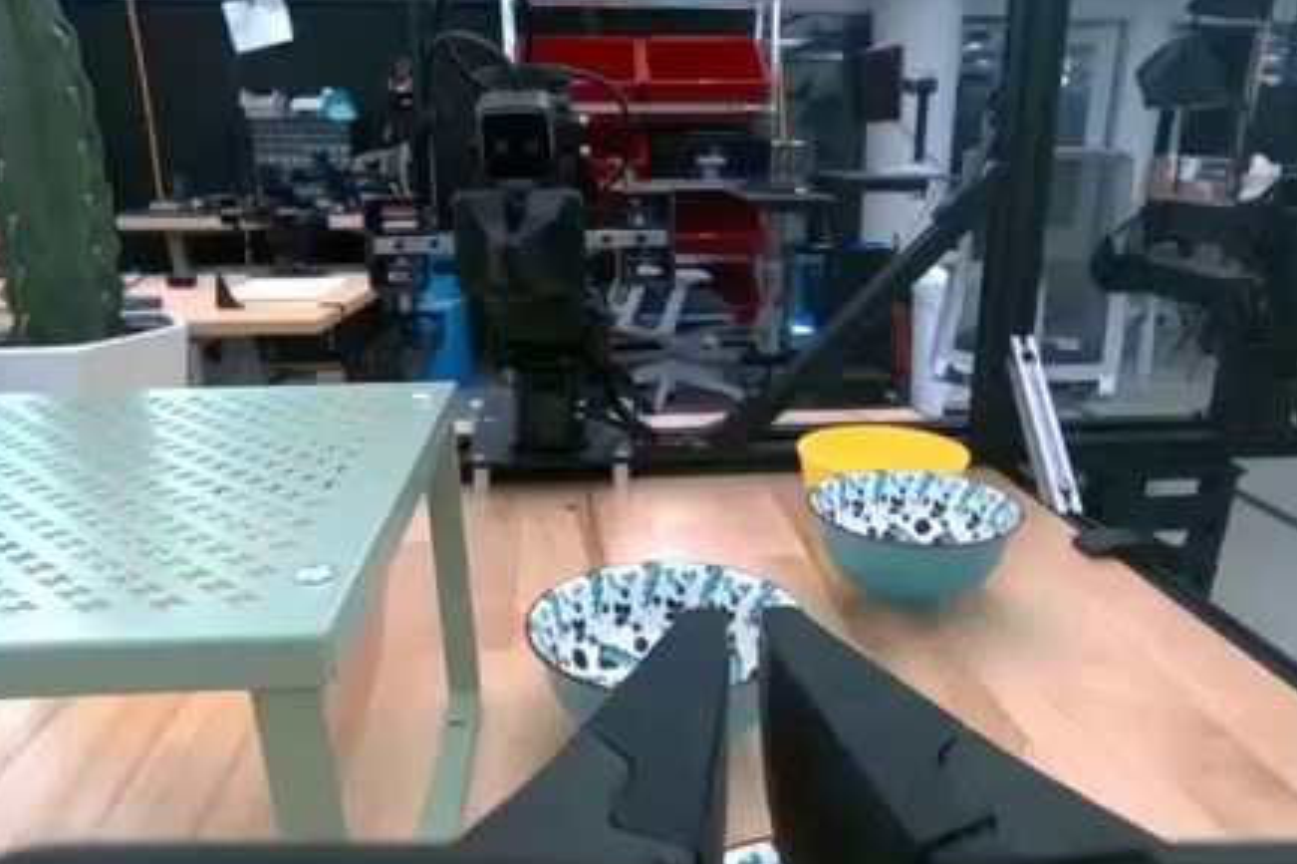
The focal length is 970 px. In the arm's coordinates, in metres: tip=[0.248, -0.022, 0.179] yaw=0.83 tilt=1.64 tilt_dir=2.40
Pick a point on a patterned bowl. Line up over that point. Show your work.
Patterned bowl: at (927, 554)
Spot straight below the gripper: below the picture
Error right in the picture ≈ 0.127 m
Error up in the picture ≈ 0.364 m
Picture right, in the arm's axes = (cos(yaw), sin(yaw)) = (cos(0.83), sin(0.83)) = (0.675, 0.738)
Picture up, in the arm's axes = (-sin(yaw), cos(yaw)) = (-0.738, 0.675)
Move = error right × picture right + error up × picture up = 0.127 × (0.675, 0.738) + 0.364 × (-0.738, 0.675) = (-0.183, 0.339) m
Target = tip + move = (0.248, -0.022) + (-0.183, 0.339) = (0.065, 0.317) m
Distance to move = √((-0.183)² + 0.339²) = 0.385 m
Lined up before the move (within 0.02 m)? 0.385 ≥ 0.02, so no
